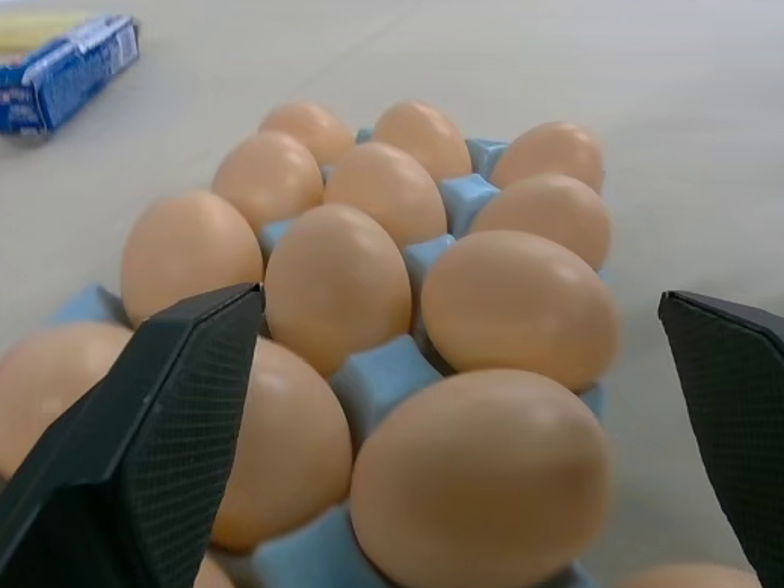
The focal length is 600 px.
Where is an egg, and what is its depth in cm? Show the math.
Pixel: (508, 298)
Edges: (422, 288), (616, 324)
Size in pixels = √((616 − 422)² + (324 − 288)²) = 197 px
Physical size ≈ 4.9 cm
Depth = focal length × physical size ÷ size in pixels = 600 × 4.9 ÷ 197 = 14.9 cm
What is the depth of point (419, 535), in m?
0.100
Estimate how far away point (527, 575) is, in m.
0.101
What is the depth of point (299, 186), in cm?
20.6
